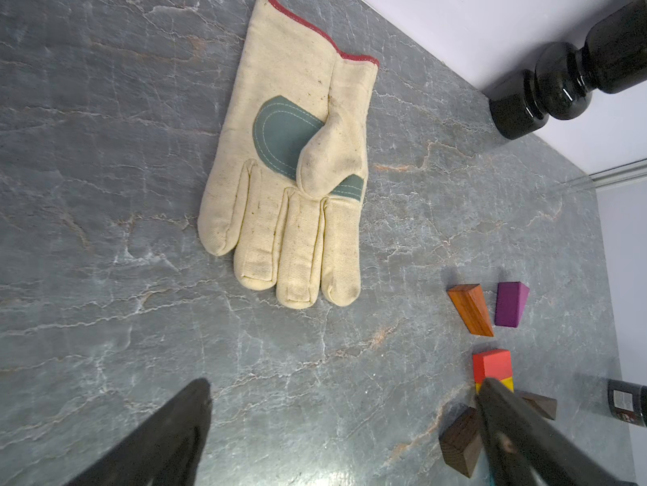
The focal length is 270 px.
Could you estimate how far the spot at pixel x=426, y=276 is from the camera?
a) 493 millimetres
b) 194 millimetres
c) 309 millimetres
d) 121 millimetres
c
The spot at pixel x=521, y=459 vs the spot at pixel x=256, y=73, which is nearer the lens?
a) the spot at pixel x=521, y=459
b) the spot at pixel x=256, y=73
a
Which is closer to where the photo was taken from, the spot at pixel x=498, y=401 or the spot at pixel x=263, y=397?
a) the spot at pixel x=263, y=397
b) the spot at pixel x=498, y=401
b
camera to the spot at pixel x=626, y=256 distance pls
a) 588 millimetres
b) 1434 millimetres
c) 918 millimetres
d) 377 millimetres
a
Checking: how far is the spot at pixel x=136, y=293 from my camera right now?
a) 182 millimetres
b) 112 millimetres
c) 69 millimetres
a
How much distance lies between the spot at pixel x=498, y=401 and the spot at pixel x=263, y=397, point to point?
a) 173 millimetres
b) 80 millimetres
a
